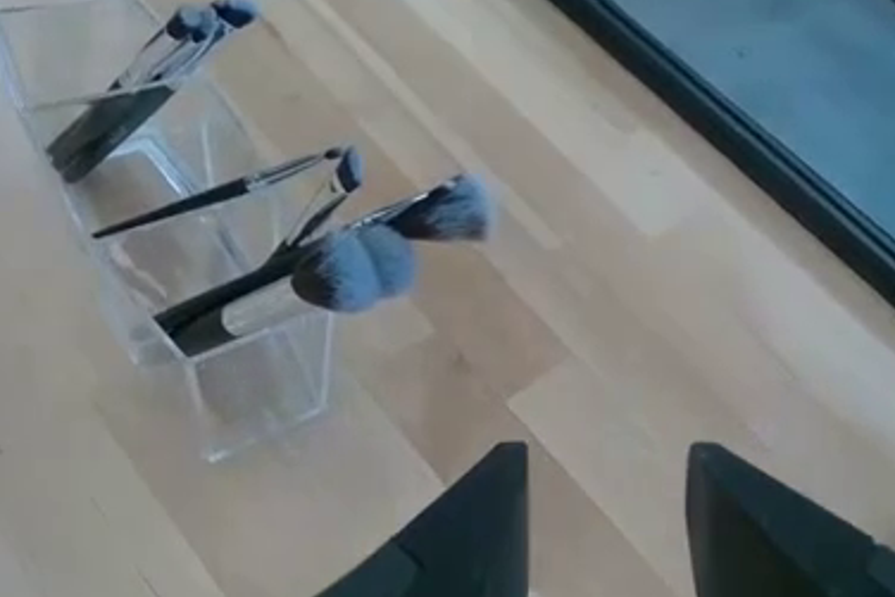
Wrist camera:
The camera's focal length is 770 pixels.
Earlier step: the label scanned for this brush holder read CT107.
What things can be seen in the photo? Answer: A clear plastic organizer, several makeup brushes, a wooden surface, a dark-edged panel and two dark gripper fingers are in view.
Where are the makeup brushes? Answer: In the clear plastic organizer
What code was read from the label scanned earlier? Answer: CT107
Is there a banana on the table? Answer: No, there is no banana in view.
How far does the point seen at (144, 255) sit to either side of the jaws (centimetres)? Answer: left by 19.7cm
